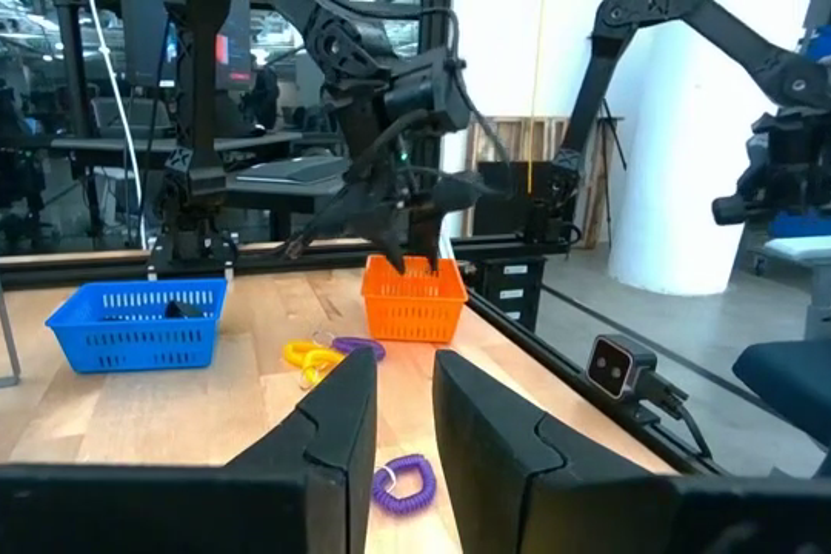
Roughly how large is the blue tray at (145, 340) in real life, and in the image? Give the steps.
Actual span ≈ 14.1 cm
Opposite edges: (53, 329), (217, 322)
Apparent span = √((217 - 53)² + (329 - 322)²) = 164 px
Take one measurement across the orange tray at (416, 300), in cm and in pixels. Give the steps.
Actual span ≈ 10.6 cm
Opposite edges: (363, 296), (464, 302)
Apparent span = √((464 - 363)² + (302 - 296)²) = 101 px
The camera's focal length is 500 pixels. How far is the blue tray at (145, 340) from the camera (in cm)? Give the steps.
Depth = focal length · actual span / apparent span = 500 · 14.1 / 164 = 43.0 cm
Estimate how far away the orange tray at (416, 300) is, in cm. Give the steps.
Depth = focal length · actual span / apparent span = 500 · 10.6 / 101 = 52.5 cm
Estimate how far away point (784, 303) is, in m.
2.356
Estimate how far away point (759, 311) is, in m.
2.251
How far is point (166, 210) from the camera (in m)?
0.688
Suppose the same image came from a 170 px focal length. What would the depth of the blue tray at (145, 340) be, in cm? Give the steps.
Depth = focal length · actual span / apparent span = 170 · 14.1 / 164 = 14.6 cm
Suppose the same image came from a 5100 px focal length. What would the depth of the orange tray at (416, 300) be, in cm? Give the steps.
Depth = focal length · actual span / apparent span = 5100 · 10.6 / 101 = 535.2 cm
